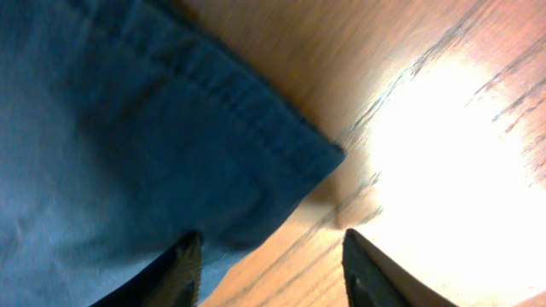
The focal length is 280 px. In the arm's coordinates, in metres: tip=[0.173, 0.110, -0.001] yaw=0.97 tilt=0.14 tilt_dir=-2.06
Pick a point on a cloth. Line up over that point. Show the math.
Cloth: at (158, 149)
Spot straight below the gripper: (275, 226)
Offset right in the image ≈ -0.043 m
Offset up in the image ≈ 0.030 m
Image right, in the arm's axes = (cos(yaw), sin(yaw)) = (cos(0.97), sin(0.97)) = (0.565, 0.825)
Image up, in the arm's axes = (-sin(yaw), cos(yaw)) = (-0.825, 0.565)
Move = offset right × image right + offset up × image up = -0.043 × (0.565, 0.825) + 0.030 × (-0.825, 0.565) = (-0.049, -0.019) m
Goal = tip + move = (0.173, 0.110) + (-0.049, -0.019) = (0.124, 0.091) m
Length of the move = √((-0.049)² + (-0.019)²) = 0.053 m
Lined up before moving (within 0.02 m)? 0.053 ≥ 0.02, so no
